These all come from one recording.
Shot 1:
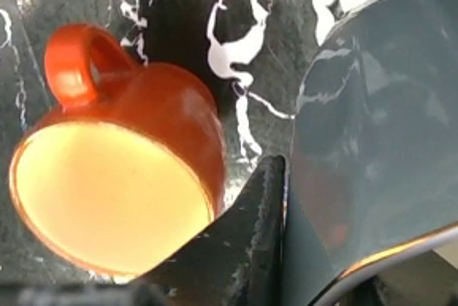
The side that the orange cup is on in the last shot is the left.
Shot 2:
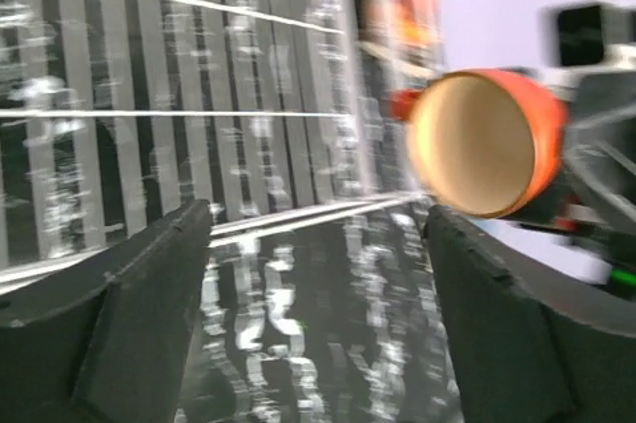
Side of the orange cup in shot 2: right.
